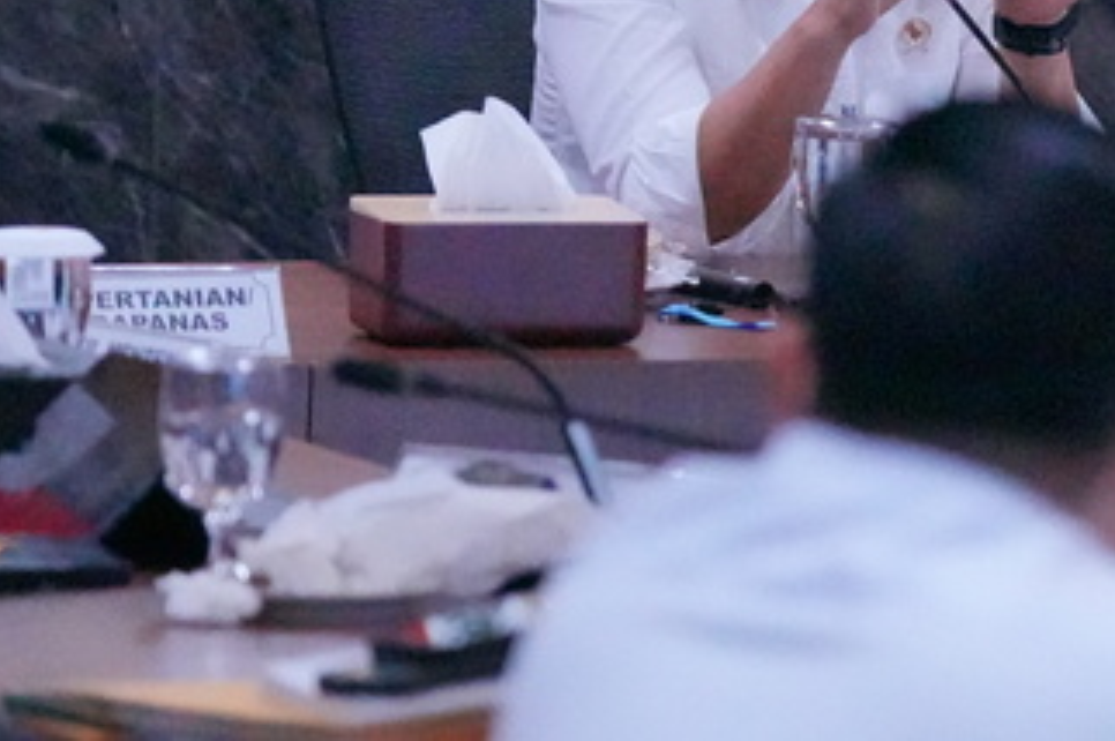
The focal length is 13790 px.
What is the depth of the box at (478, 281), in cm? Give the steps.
Edges: (350, 271), (647, 271)
True size ≈ 21.0 cm
Apparent size = 647 - 350 = 297 px
Distance = focal length × true size / apparent size = 13790 × 21.0 / 297 = 975.1 cm
